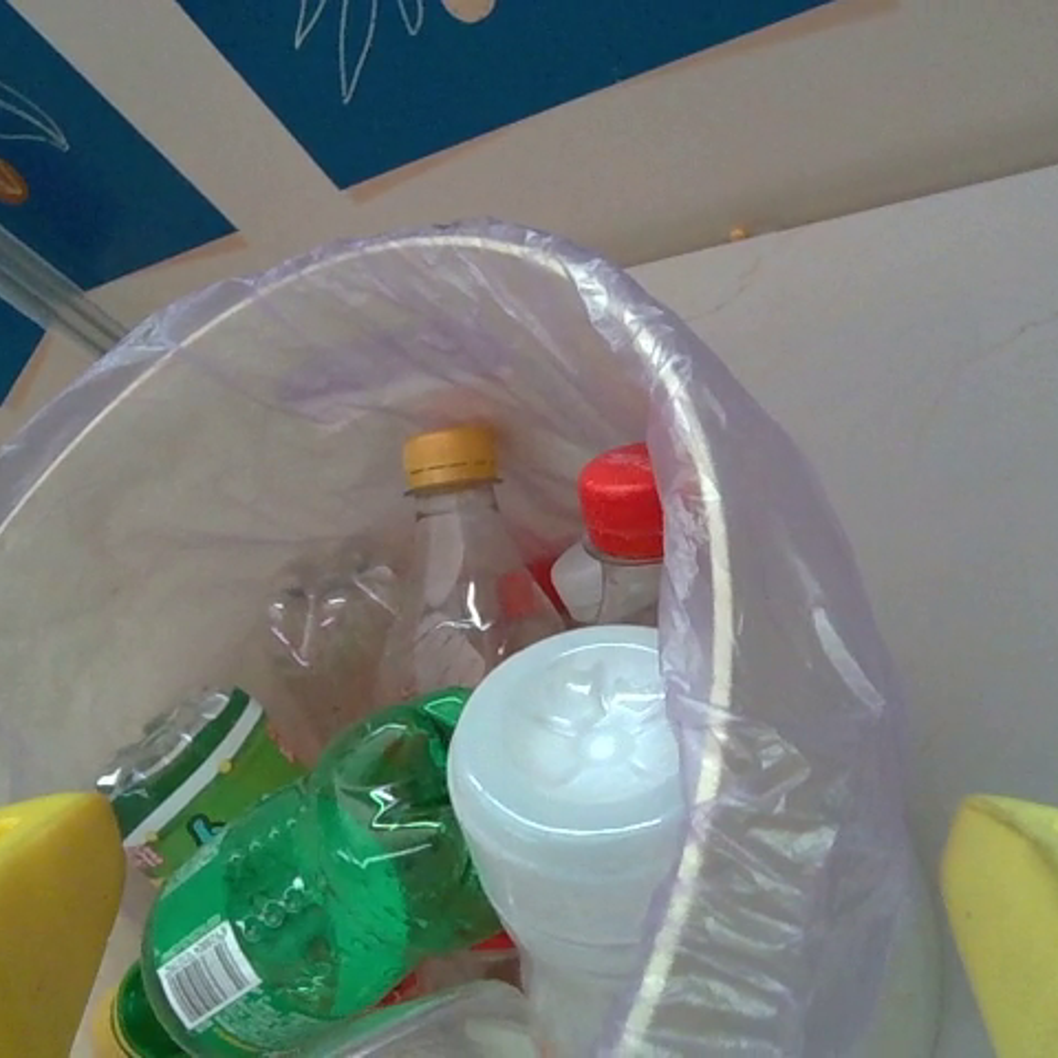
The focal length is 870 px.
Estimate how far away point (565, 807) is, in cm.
13.9
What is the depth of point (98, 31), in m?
0.60
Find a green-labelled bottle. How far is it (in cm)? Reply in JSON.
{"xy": [294, 882], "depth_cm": 20.6}
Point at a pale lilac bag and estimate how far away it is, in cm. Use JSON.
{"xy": [790, 728], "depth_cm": 11.8}
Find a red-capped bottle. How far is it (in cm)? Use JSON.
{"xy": [620, 503], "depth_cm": 19.7}
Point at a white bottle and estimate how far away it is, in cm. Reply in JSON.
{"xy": [569, 750], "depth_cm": 14.7}
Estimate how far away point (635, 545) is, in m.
0.20
